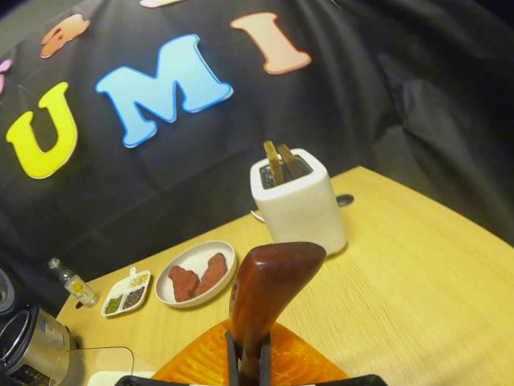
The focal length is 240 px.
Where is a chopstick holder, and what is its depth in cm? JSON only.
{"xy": [301, 204], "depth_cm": 32.8}
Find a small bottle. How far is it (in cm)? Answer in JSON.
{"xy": [73, 283], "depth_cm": 53.9}
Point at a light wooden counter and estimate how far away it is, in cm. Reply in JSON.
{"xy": [440, 283], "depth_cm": 23.1}
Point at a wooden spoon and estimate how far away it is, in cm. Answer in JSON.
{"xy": [266, 290], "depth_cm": 7.7}
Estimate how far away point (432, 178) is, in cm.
58.7
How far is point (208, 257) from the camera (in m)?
0.548
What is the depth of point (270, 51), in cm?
55.3
